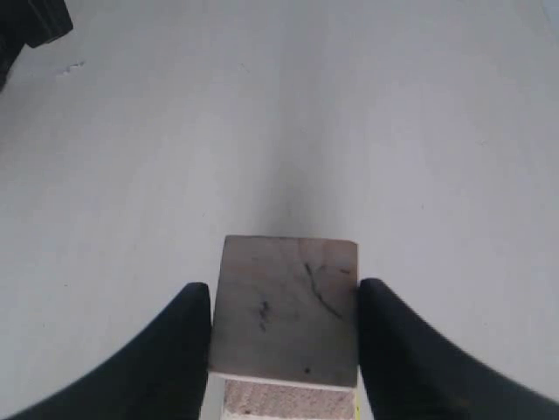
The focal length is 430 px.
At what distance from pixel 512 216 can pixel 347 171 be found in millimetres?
174

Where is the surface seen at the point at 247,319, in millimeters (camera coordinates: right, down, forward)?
(-9, 35, 120)

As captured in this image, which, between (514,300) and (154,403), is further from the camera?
(514,300)

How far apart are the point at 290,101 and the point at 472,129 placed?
21.6 cm

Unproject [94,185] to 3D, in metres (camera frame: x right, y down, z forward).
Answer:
(-0.183, -0.008, 0.432)

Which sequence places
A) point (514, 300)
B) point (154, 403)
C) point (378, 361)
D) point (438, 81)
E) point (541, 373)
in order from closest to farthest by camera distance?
point (154, 403)
point (378, 361)
point (541, 373)
point (514, 300)
point (438, 81)

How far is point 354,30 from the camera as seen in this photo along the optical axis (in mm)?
595

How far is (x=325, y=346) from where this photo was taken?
0.376 feet

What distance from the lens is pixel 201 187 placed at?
439mm

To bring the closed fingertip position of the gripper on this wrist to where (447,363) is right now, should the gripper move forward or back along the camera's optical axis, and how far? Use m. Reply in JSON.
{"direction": "back", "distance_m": 0.044}

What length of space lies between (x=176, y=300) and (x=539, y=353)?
0.386m

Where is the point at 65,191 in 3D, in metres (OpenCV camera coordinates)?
(-0.209, -0.003, 0.426)

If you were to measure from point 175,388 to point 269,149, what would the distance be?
1.304ft

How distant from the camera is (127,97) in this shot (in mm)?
498

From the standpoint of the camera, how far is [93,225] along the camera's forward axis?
1.339ft

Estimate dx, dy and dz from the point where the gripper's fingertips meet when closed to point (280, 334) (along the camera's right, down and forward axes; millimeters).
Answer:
(-1, 4, -3)

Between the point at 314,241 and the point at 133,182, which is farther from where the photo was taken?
the point at 133,182

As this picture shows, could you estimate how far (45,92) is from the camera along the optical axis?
0.493m

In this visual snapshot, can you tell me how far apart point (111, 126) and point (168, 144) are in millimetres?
67

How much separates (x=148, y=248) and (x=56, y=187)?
0.381 feet

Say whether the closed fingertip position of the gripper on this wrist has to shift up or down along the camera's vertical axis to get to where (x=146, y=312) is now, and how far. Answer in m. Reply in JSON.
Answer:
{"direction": "down", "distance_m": 0.067}

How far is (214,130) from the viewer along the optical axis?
481 mm

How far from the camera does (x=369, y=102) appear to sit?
1.711 feet

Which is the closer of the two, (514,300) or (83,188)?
(514,300)

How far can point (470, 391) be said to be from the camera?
6.7 centimetres

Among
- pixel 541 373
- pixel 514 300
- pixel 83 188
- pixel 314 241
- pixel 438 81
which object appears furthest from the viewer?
pixel 438 81

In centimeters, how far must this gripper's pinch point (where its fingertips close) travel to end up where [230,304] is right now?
1.6
